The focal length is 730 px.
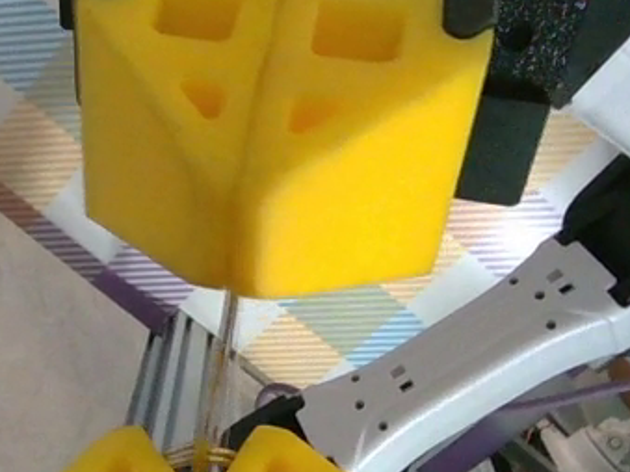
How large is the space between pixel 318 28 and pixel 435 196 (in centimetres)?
2.4

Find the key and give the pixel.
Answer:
(220,380)

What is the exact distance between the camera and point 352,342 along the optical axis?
810mm

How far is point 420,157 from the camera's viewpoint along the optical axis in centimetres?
8.5

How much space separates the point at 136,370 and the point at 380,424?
0.281 m

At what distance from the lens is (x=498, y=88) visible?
14.8 centimetres

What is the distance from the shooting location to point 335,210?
0.257 ft

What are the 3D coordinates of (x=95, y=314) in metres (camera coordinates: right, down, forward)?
(-0.198, 0.072, 0.645)

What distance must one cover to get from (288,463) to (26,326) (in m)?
0.528

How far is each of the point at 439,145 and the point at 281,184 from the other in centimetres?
2.3

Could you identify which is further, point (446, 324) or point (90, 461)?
point (446, 324)

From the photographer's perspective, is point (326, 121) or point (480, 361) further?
point (480, 361)

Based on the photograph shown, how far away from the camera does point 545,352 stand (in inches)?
16.72

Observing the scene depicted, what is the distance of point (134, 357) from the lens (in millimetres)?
647

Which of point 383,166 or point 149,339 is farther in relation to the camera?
point 149,339

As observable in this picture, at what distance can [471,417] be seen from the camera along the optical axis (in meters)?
0.437

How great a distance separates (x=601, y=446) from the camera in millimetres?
1352

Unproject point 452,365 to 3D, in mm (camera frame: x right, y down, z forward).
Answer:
(76, 73, 435)
